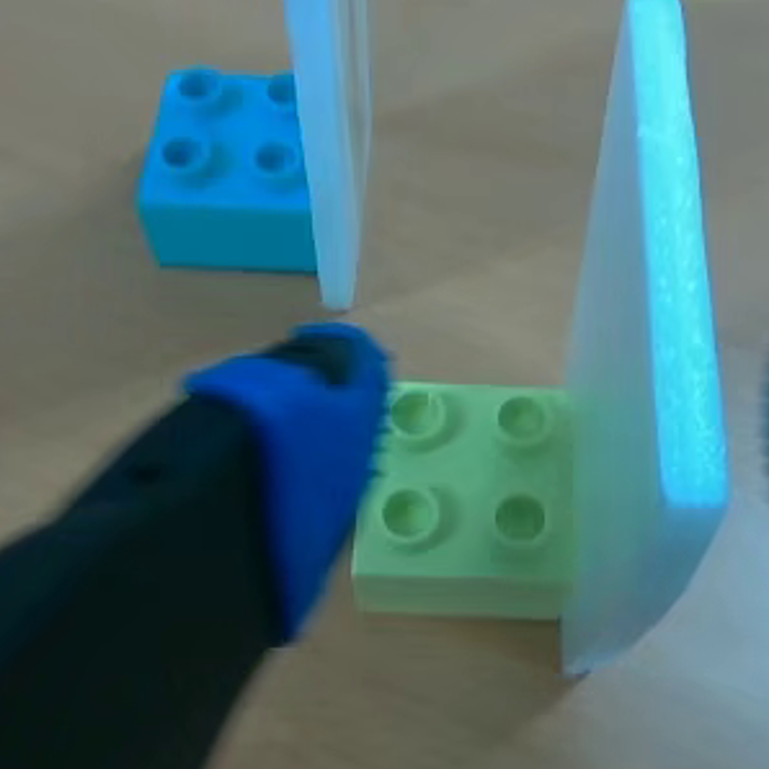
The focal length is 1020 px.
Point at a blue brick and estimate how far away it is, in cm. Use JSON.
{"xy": [220, 166], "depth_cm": 17.6}
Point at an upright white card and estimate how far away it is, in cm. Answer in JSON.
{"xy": [659, 329], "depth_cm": 9.8}
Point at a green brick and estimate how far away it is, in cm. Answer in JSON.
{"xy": [465, 499], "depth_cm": 15.1}
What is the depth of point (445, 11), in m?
0.232
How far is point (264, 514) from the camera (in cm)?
10.7
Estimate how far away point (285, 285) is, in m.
0.188
